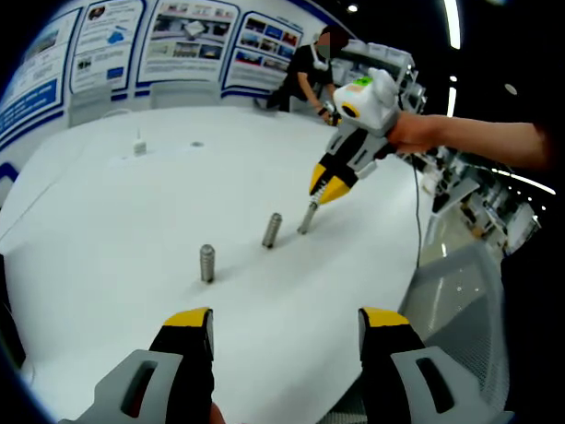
Query: Could you figure out which of pixel (167, 135) and the pins seen at (206, 263) is farther away?
Result: pixel (167, 135)
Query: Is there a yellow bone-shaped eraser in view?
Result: nope
